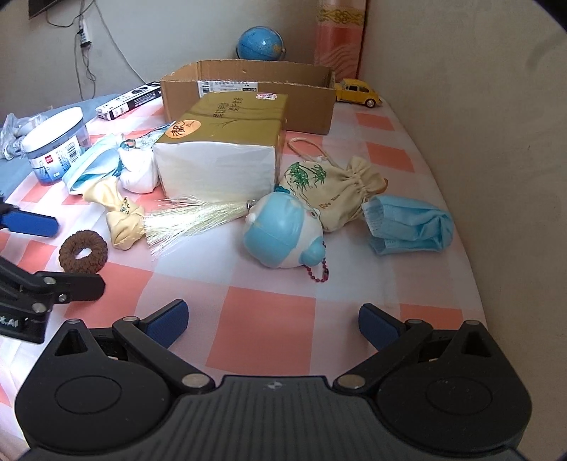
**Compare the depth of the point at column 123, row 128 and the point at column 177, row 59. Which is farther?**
point at column 177, row 59

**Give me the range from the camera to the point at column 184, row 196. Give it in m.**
0.215

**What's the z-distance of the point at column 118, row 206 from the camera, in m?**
0.183

